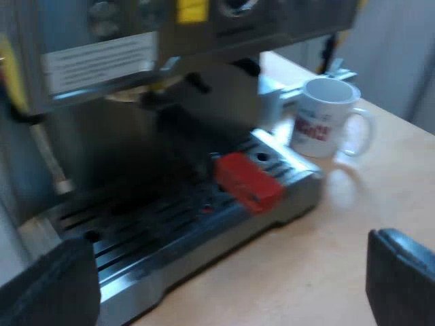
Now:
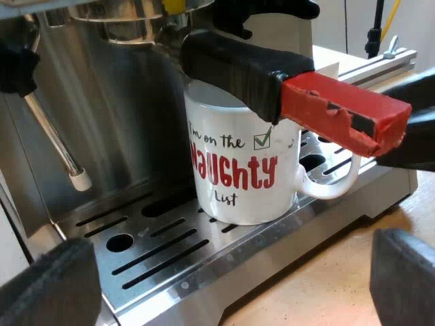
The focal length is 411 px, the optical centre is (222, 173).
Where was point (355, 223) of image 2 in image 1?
[270, 226]
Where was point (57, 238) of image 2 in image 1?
[43, 228]
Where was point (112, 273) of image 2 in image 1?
hidden
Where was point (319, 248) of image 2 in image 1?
[243, 242]
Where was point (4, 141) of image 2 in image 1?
[8, 156]
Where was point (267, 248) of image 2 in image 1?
[202, 245]
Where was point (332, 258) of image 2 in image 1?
[251, 251]
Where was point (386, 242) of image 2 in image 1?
on the gripper
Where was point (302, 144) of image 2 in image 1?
hidden
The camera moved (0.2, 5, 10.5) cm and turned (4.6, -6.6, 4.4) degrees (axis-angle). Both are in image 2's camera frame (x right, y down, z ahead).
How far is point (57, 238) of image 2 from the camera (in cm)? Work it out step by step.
Same point in image 1: (43, 228)
Lens distortion: small
With the camera's turn undone = (43, 228) rotated by (-4.6, 6.6, -4.4) degrees = (100, 271)
Parallax in x = 100 - 57 = 43 px
Pixels from centre = 100 - 222 = -122 px
Depth = (focal length * move right - pixels from centre * move ahead) / parallax = (411 * 0.2 - (-122) * 10.5) / 43 = (82.2 - (-1281)) / 43 = 1363.2 / 43 = 31.7 cm
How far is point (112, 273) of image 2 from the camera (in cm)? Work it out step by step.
Same point in image 1: hidden, so can't triangulate
Depth ~ 27.4 cm
